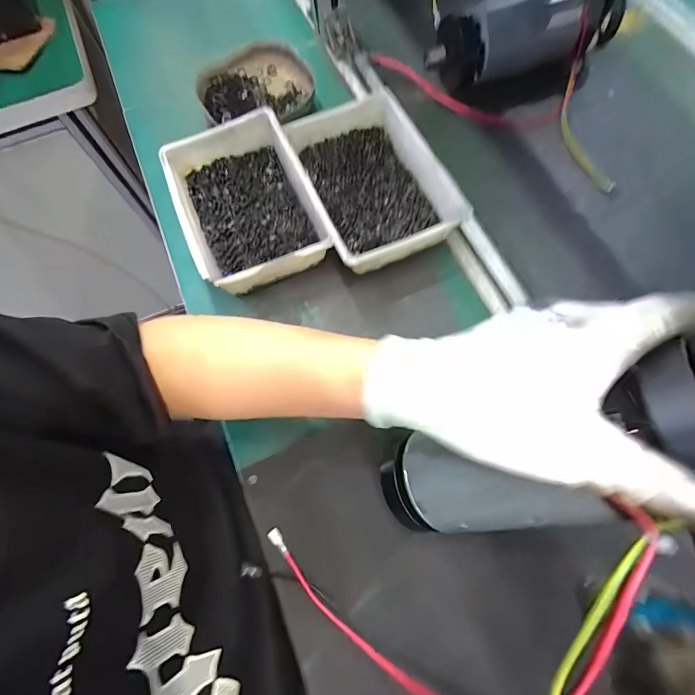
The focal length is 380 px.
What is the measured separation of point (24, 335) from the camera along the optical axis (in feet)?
0.697

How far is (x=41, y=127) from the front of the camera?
0.569m

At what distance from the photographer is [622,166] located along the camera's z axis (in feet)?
1.866

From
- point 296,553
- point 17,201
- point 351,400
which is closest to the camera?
point 351,400

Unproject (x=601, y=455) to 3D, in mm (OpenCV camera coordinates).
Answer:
(108, 46, 162)

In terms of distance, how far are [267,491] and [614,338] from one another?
301 millimetres

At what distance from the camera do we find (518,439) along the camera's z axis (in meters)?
0.178

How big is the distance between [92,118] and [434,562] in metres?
0.780

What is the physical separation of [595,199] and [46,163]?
884mm

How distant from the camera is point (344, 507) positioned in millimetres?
350

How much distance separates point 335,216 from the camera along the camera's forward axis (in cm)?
42.5

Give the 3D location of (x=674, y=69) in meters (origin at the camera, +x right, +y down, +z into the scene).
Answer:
(0.409, -0.347, 0.477)

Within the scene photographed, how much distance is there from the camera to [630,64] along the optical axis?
0.470m

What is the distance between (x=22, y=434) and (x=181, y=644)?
0.531ft

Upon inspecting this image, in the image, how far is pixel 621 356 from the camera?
0.172 m

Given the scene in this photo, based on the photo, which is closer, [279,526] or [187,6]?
[279,526]

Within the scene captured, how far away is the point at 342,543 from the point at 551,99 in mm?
577

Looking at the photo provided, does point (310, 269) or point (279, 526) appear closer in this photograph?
point (279, 526)

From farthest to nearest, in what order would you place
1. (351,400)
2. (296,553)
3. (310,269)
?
(310,269)
(296,553)
(351,400)

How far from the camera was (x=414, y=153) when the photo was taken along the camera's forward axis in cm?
44.7

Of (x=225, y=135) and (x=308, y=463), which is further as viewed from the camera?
(x=225, y=135)

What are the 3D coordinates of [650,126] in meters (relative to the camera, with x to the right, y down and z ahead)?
(0.421, -0.307, 0.529)

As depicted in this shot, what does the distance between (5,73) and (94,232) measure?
0.244 meters
